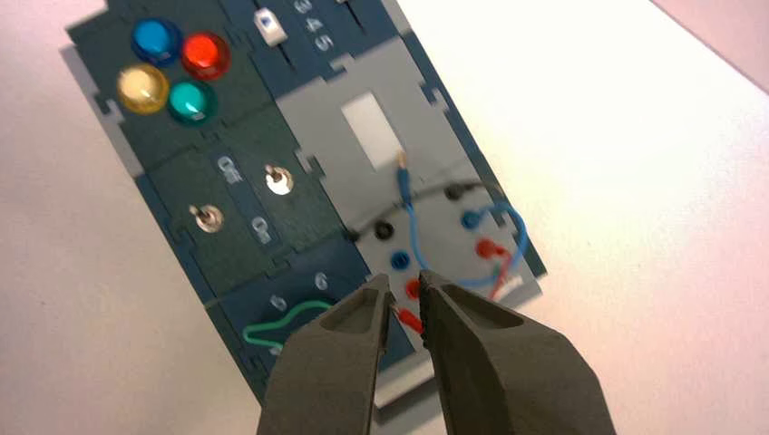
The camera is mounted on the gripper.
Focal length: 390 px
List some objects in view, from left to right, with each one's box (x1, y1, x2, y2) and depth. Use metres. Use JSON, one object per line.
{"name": "yellow dome button", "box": [117, 63, 169, 114], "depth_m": 0.251}
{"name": "blue dome button", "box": [132, 19, 180, 66], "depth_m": 0.252}
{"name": "green dome button", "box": [169, 82, 216, 124], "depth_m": 0.252}
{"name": "red dome button", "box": [181, 32, 230, 81], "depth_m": 0.253}
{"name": "black cable", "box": [346, 180, 504, 242], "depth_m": 0.264}
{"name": "blue cable", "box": [405, 202, 529, 288], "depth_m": 0.269}

